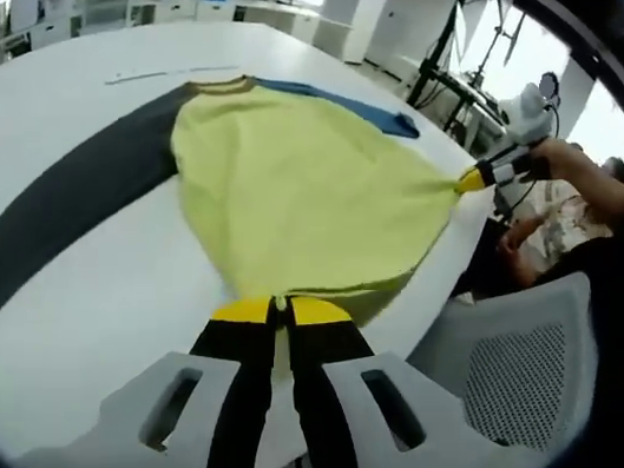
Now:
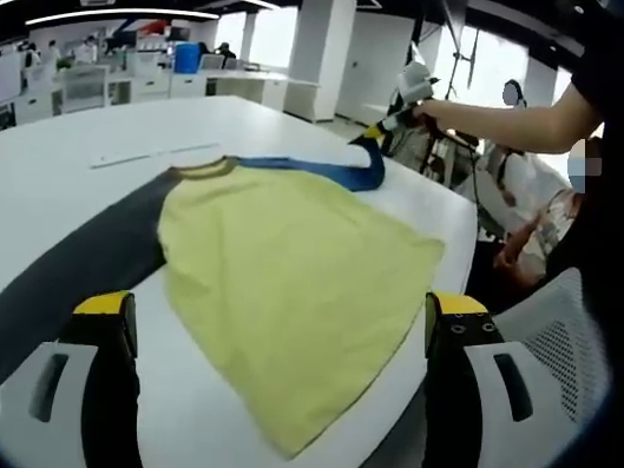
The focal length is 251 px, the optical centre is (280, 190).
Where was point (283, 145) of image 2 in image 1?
[307, 74]
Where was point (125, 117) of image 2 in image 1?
[146, 36]
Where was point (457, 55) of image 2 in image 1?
[498, 30]
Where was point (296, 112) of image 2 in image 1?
[325, 48]
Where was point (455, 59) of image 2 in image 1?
[497, 33]
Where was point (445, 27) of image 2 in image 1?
[491, 1]
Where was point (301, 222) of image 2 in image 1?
[317, 147]
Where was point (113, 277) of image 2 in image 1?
[123, 185]
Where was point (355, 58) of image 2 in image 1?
[392, 8]
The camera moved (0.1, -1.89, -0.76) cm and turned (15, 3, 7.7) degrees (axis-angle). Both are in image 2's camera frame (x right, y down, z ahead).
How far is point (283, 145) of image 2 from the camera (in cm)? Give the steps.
Same point in image 1: (307, 74)
Lens distortion: too large to triangulate
Depth by eye ≈ 64.5 cm
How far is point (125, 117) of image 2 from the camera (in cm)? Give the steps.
Same point in image 1: (146, 36)
Lens distortion: too large to triangulate
Depth by eye ≈ 69.2 cm
